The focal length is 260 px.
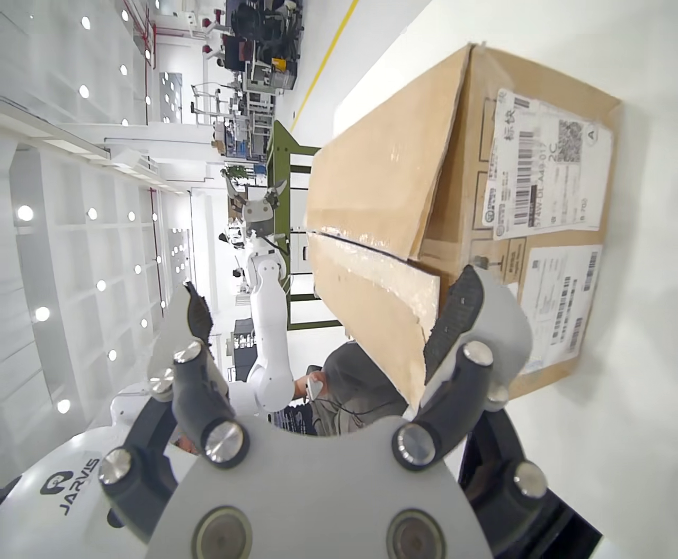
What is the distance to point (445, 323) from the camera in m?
0.094

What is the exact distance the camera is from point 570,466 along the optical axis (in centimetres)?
21.7

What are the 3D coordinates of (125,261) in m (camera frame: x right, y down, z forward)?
(-4.387, -0.218, 5.353)

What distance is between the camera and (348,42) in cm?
207.0

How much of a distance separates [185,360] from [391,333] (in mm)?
179

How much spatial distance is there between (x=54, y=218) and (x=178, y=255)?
280.0 cm

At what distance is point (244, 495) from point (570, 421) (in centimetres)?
32.4

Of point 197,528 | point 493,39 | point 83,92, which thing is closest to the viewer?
point 197,528

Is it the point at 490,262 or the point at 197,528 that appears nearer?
the point at 197,528

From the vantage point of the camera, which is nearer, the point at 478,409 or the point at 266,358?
the point at 478,409

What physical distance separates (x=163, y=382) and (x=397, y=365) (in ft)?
0.617

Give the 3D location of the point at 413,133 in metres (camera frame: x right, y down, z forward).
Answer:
(0.058, -0.092, 0.165)

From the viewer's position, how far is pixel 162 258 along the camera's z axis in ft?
21.175

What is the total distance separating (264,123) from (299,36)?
175.7cm

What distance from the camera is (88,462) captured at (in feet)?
0.923

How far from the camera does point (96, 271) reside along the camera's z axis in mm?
4562

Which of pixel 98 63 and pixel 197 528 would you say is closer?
pixel 197 528

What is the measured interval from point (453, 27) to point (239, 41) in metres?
4.567

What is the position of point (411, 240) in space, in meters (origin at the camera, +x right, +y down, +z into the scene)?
(0.056, -0.020, 0.168)

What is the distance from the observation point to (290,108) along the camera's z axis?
394.3cm

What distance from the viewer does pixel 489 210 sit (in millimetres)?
144

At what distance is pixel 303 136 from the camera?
11.093 ft

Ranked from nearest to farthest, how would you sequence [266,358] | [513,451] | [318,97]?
[513,451] → [266,358] → [318,97]
